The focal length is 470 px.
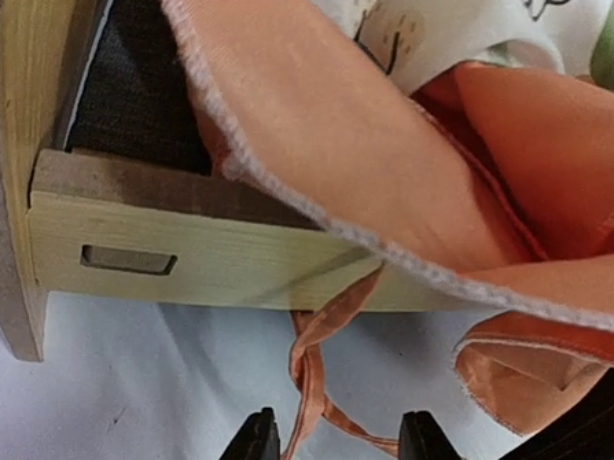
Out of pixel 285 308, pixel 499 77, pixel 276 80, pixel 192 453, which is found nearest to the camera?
pixel 276 80

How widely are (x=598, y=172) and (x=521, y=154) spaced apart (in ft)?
0.055

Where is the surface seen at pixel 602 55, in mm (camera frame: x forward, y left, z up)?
(97, -75, 44)

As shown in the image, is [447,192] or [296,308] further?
[296,308]

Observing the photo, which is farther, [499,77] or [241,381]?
[241,381]

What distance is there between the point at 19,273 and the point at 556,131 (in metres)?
0.102

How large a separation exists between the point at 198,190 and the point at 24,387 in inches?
4.53

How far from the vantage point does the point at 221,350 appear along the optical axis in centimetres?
18.0

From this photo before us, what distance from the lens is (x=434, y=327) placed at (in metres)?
0.233

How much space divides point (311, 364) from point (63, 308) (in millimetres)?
98

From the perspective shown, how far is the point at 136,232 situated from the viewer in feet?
0.287

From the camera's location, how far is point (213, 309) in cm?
18.7

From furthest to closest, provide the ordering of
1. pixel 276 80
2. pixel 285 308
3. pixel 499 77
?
pixel 285 308
pixel 499 77
pixel 276 80

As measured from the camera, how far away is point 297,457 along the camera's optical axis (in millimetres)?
171

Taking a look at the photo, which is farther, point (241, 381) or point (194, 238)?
point (241, 381)

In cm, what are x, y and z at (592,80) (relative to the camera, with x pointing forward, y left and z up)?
(10.2, -7.5, 3.8)

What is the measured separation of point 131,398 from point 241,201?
10.8 cm

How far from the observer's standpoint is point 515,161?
0.278 feet

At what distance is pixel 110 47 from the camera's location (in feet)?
0.378

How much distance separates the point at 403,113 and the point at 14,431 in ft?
0.517

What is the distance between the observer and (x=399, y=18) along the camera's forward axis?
0.308ft

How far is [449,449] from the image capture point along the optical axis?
0.077m

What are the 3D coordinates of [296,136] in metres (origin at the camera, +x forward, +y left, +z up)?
(0.062, 0.002, 0.012)
